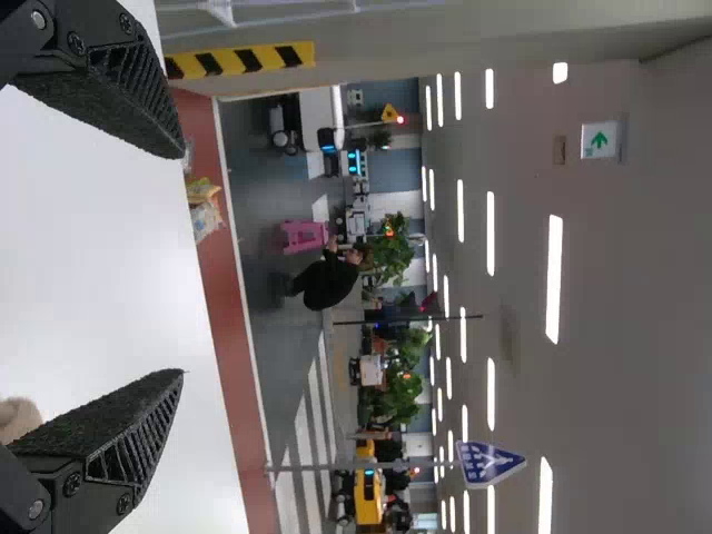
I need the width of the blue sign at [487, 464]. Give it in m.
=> 0.466 metres wide.
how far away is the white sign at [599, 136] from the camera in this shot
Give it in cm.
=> It's about 287.4 centimetres away.
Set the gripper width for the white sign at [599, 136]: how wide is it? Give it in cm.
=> About 24.0 centimetres across.
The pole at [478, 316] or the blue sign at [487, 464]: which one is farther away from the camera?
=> Farther: the pole
